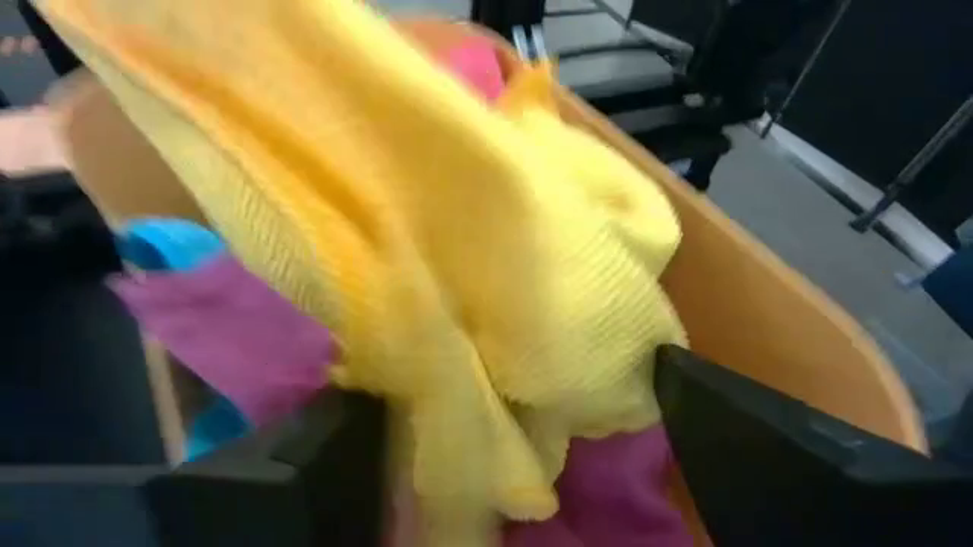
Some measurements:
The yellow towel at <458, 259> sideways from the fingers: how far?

1.6 cm left

